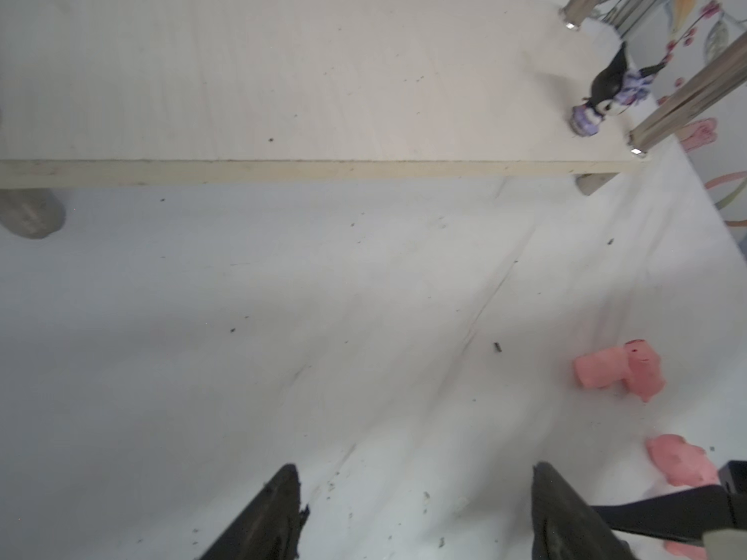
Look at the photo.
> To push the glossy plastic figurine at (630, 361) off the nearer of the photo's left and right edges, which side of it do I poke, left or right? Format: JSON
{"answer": "left"}
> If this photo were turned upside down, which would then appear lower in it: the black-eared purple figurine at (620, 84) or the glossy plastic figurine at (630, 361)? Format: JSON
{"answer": "the black-eared purple figurine"}
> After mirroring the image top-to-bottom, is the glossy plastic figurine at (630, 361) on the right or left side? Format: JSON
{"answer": "right"}
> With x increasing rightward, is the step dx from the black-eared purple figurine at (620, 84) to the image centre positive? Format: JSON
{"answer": "no"}
